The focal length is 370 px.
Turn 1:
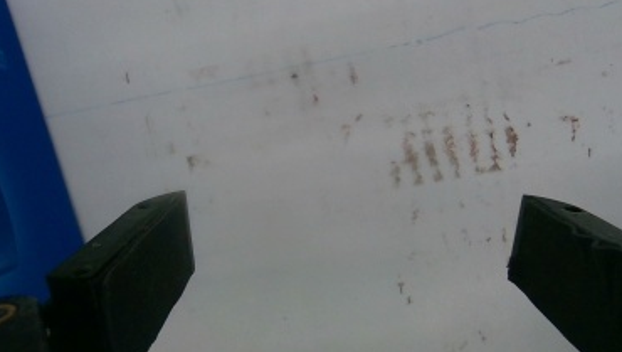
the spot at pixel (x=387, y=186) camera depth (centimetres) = 21
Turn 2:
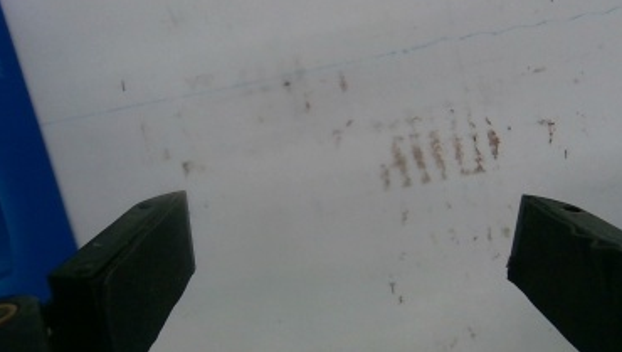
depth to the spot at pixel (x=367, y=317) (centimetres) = 23
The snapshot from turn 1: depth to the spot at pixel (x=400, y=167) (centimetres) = 21
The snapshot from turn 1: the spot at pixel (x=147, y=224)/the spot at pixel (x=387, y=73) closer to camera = spot at pixel (x=147, y=224)
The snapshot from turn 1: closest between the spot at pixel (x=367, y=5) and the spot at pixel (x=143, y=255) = spot at pixel (x=143, y=255)
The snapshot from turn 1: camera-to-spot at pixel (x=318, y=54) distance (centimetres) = 20
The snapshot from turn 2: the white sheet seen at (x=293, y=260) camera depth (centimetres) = 22
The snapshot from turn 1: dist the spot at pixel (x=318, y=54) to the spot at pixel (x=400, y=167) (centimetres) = 8
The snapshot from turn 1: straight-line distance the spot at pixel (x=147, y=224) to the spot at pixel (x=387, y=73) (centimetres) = 16
